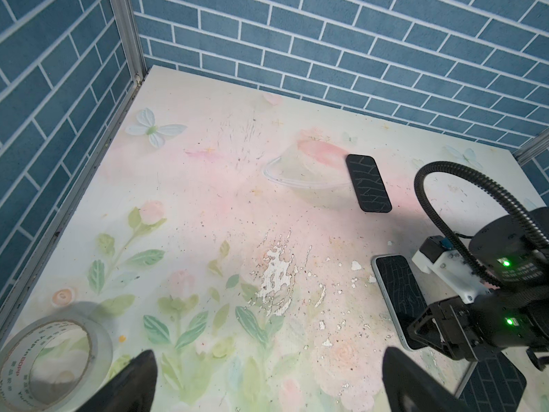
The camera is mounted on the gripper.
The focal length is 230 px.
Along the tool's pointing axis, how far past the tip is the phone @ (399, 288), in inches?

9.8 inches.

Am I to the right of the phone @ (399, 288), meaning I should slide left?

No.

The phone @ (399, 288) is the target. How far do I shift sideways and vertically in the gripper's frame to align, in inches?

9.1 inches right, 7.2 inches down.

